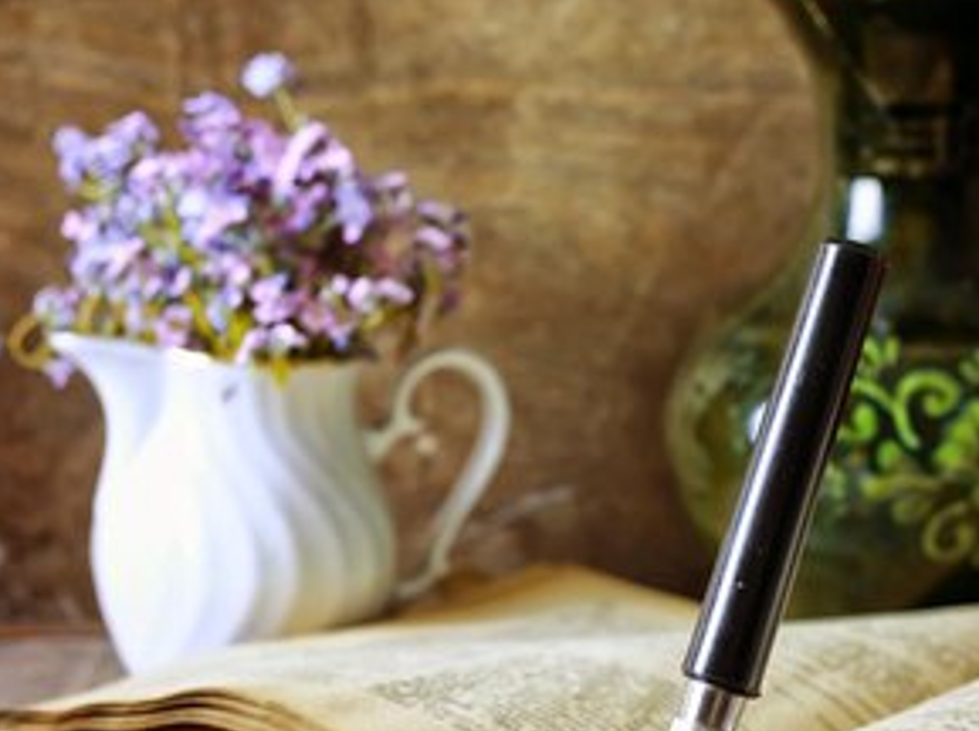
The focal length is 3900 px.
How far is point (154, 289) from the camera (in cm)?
108.2
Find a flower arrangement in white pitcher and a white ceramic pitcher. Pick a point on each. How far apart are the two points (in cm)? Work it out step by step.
Flower arrangement in white pitcher: at (248, 367), depth ~ 107.2 cm
White ceramic pitcher: at (255, 495), depth ~ 107.9 cm
Gap in the image plane ~ 3.6 cm
Depth gap = 107.9 - 107.2 = 0.7 cm
Straight-line distance = sqrt(gap in the image plane**2 + depth gap**2) = sqrt(3.6**2 + 0.7**2) = 3.7 cm
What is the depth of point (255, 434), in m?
1.08
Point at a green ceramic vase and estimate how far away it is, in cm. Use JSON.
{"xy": [953, 313], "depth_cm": 108.1}
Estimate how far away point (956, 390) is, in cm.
107.1
